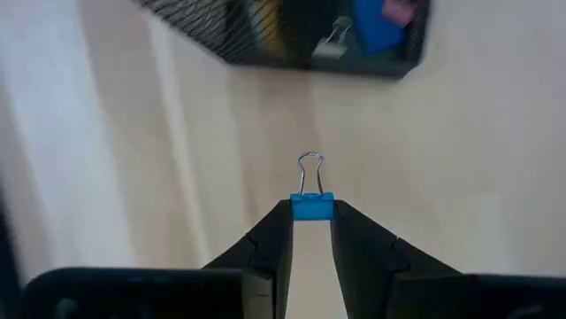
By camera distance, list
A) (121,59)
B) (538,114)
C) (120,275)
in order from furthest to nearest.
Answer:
(121,59)
(538,114)
(120,275)

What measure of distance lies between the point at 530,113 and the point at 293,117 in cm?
12.8

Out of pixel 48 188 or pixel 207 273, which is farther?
pixel 48 188

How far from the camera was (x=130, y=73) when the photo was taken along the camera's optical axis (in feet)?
0.62

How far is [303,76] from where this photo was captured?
0.556ft

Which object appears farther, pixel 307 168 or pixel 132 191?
pixel 132 191

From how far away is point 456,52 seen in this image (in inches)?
6.08

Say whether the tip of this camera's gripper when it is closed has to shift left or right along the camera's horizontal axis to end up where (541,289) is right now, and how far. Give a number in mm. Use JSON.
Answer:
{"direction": "right", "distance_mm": 21}

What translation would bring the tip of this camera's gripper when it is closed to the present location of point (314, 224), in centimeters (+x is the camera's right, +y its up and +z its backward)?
(0.8, -1.9, -6.8)

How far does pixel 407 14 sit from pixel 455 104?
0.06 meters

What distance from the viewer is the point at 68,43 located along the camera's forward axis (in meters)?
0.19

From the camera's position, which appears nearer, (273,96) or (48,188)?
(273,96)

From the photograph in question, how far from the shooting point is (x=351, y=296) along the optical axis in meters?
0.08

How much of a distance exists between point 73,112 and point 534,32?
0.28m

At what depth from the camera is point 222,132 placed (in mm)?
181

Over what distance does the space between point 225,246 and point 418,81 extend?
0.15m

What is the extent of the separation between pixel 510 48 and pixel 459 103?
0.04 m

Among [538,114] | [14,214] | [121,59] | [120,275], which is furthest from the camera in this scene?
[14,214]

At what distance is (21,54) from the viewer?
0.654 ft

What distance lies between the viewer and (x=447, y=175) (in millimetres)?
162

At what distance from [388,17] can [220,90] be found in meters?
0.10

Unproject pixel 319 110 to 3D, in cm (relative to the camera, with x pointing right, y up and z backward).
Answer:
(2.0, 3.1, -17.0)

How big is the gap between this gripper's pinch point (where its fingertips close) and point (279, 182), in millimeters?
71

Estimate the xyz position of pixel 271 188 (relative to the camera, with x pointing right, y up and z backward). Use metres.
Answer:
(-0.009, -0.016, -0.180)

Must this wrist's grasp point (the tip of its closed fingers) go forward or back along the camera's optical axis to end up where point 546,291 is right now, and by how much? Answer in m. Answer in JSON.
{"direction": "back", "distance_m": 0.075}

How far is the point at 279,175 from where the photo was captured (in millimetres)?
178

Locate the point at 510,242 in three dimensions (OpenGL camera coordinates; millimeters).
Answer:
(127, -45, -159)
